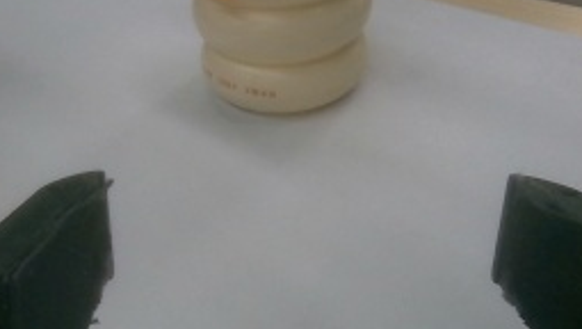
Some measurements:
The distance separating the surface at (x=505, y=83) and the surface at (x=245, y=261) is roughly twenty centimetres.
The depth of the surface at (x=158, y=149) is twenty-eight centimetres.
Checking the surface at (x=569, y=140) against the surface at (x=245, y=261), the one with less depth is the surface at (x=245, y=261).
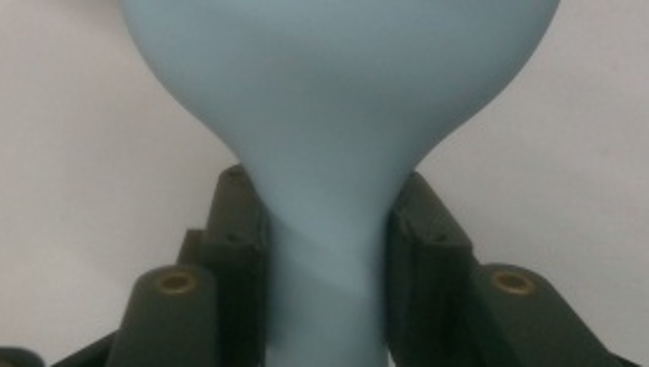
The distance separating the surface at (x=333, y=247) and the surface at (x=315, y=184) is roughly one centimetre.
The depth of the surface at (x=315, y=184) is eight centimetres.
Checking the surface at (x=585, y=126) against the surface at (x=333, y=247), the one with less depth is the surface at (x=333, y=247).
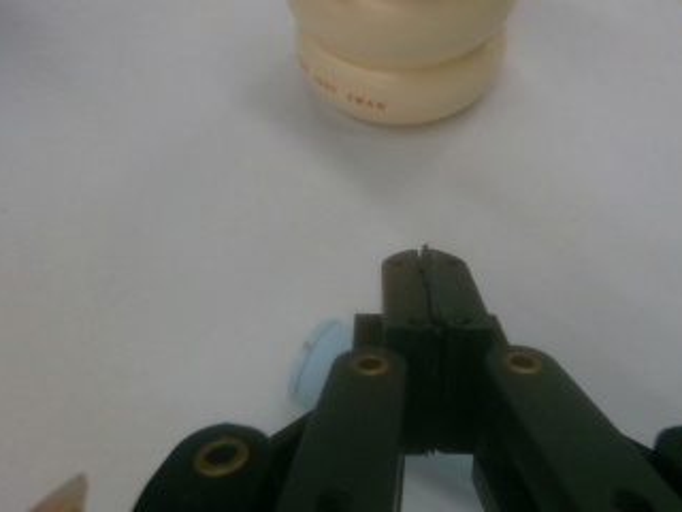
The distance separating the surface at (x=167, y=48) and the surface at (x=73, y=370) is roughly nineteen centimetres.
The depth of the surface at (x=73, y=370) is eighteen centimetres.
Checking the surface at (x=352, y=400) against the surface at (x=133, y=370), the one with less depth is the surface at (x=352, y=400).
